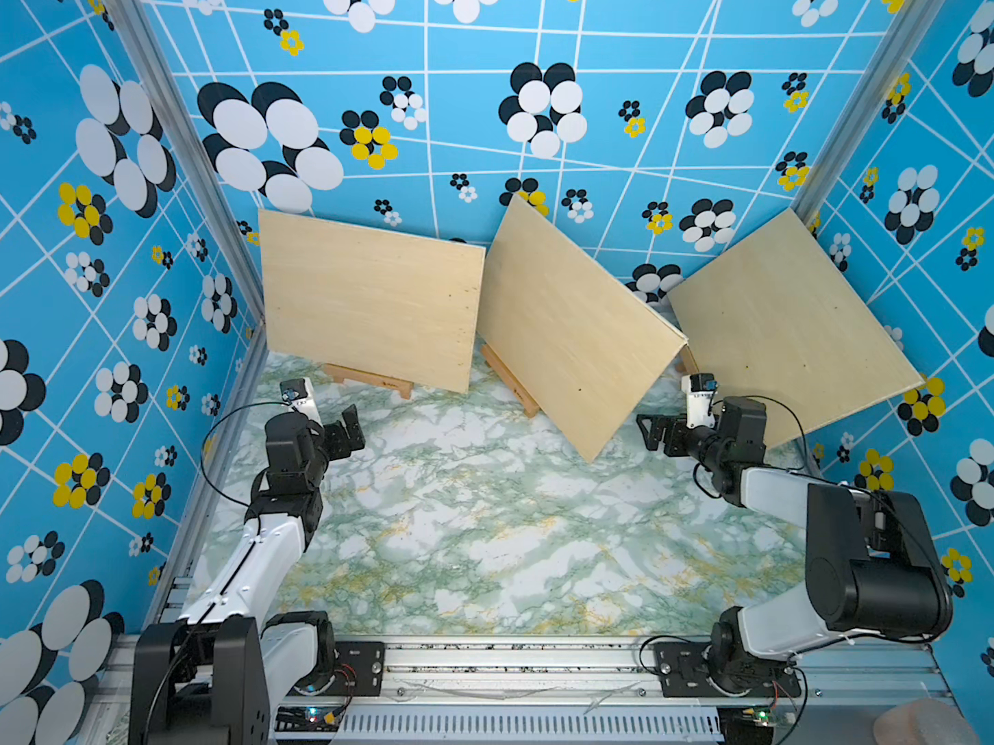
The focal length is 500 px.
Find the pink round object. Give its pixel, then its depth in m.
(917, 724), 0.696 m
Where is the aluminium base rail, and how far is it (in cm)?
(386, 690), 73.7 cm
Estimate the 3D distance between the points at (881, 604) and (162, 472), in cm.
101.2
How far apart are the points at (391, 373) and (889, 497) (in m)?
0.80
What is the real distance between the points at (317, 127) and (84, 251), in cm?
43.7
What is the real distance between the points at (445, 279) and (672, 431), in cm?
46.7
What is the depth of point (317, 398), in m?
1.07
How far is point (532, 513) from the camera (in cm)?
91.3
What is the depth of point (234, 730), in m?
0.40
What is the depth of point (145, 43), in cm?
78.8
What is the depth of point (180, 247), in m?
0.94
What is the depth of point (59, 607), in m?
0.67
